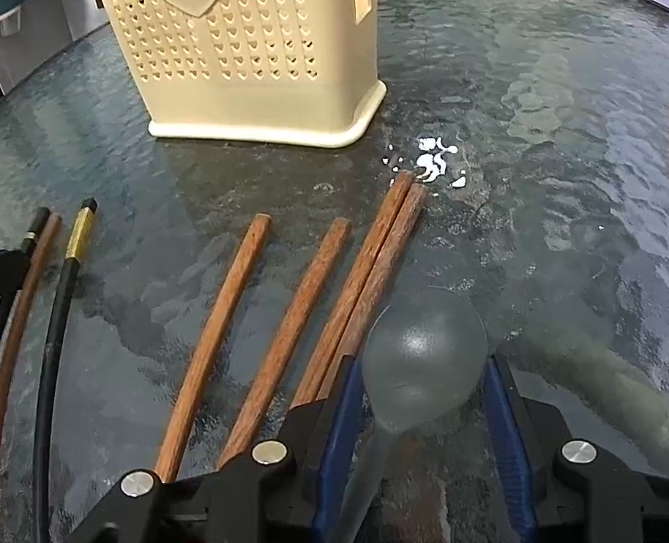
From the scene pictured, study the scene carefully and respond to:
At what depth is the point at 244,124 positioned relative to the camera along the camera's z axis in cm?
21.8

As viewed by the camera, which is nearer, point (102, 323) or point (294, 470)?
point (294, 470)

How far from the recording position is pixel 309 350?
0.145m

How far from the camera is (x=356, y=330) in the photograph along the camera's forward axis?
13.9cm

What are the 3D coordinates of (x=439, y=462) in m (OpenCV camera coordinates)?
(0.027, 0.054, 0.116)

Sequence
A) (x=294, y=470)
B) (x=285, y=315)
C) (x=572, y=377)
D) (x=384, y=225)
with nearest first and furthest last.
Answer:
(x=294, y=470)
(x=572, y=377)
(x=285, y=315)
(x=384, y=225)

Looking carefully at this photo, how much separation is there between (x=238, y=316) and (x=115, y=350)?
0.053 meters

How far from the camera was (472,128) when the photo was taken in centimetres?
20.5

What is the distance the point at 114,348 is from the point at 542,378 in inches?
5.96

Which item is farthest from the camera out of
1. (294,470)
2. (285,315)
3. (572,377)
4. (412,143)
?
(412,143)

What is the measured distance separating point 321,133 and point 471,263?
0.321 ft

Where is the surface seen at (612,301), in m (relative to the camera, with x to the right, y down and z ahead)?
(0.096, 0.011, 0.136)

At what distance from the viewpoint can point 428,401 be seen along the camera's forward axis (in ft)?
0.407

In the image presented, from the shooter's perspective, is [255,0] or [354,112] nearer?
[255,0]

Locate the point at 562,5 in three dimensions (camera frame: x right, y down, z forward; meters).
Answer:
(0.194, -0.240, 0.313)

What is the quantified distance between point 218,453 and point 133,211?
0.425ft

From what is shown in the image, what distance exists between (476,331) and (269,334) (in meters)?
0.068

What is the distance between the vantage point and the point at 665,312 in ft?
0.421

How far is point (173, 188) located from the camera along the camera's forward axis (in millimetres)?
210

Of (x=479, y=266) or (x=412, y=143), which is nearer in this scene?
(x=479, y=266)

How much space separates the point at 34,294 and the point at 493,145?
231 mm

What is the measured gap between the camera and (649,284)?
0.448ft

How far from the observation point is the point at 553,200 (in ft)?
0.555
